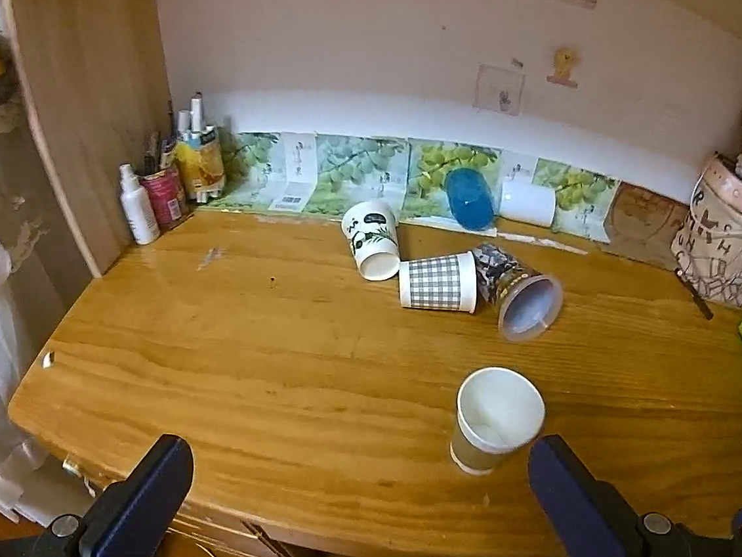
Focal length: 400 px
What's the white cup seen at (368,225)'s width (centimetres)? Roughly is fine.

7 centimetres

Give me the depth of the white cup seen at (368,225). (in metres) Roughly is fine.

0.59 metres

